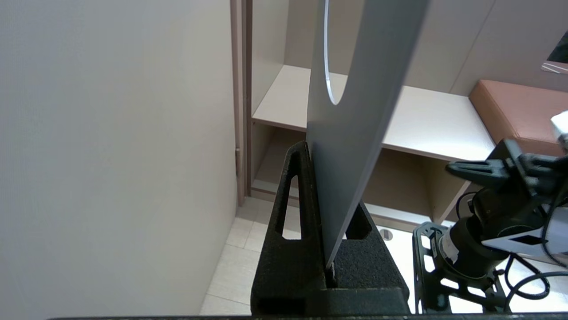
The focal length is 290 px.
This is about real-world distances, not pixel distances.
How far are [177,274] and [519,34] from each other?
4.531 ft

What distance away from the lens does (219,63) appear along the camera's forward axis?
0.722 metres

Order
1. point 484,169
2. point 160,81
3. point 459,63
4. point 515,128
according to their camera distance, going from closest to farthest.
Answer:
point 484,169, point 160,81, point 515,128, point 459,63

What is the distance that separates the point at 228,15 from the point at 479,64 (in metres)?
1.003

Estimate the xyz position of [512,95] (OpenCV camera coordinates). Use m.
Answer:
(0.850, -0.255, 1.066)

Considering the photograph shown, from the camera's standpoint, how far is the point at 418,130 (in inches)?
39.77

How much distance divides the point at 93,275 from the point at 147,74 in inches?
11.72

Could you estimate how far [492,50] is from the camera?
3.582ft

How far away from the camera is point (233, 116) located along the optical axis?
0.912 meters

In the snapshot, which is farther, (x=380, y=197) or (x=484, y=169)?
(x=380, y=197)

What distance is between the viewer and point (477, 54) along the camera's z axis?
111.1cm

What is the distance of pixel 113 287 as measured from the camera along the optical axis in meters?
0.440

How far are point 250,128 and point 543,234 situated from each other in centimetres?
82.3

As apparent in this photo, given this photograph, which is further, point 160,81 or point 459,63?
point 459,63

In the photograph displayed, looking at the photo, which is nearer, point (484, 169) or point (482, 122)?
point (484, 169)

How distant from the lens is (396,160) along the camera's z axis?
4.549 feet

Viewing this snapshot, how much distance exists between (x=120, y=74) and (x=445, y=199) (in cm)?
110.9

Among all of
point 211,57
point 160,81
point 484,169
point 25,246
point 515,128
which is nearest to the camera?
point 25,246

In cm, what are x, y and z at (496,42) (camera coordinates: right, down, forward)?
(79.7, -45.5, 107.2)

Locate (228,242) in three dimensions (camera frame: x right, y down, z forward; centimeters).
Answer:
(-21.5, 29.7, 109.1)

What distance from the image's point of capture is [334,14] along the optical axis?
1.141 meters

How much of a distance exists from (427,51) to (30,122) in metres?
1.269

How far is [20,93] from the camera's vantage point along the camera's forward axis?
0.845 feet
